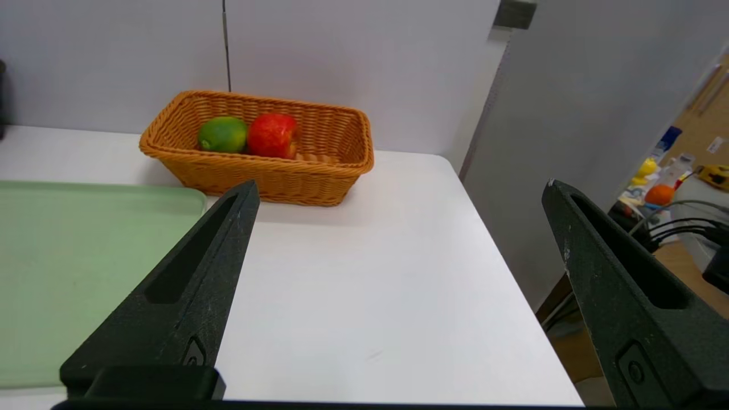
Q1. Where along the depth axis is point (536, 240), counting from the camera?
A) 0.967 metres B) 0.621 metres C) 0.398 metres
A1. A)

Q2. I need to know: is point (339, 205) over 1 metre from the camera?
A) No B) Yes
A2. A)

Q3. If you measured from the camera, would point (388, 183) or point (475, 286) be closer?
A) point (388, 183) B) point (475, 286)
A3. B)

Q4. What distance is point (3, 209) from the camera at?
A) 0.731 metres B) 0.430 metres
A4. B)

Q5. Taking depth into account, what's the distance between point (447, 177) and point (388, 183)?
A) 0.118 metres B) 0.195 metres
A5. A)

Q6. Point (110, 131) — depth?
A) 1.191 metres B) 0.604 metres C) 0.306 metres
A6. B)

